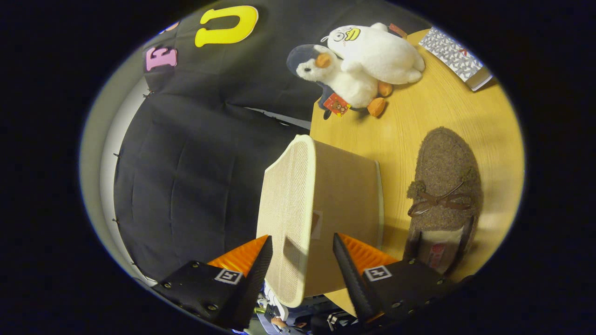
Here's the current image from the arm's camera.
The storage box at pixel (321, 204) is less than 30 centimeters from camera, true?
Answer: Yes
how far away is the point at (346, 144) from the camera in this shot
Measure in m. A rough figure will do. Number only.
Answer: 0.39
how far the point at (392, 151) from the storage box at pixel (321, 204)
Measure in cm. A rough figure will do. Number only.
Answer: 18
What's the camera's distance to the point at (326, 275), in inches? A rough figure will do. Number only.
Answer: 5
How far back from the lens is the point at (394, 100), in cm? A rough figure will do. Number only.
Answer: 24
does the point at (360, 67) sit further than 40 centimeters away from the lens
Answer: No
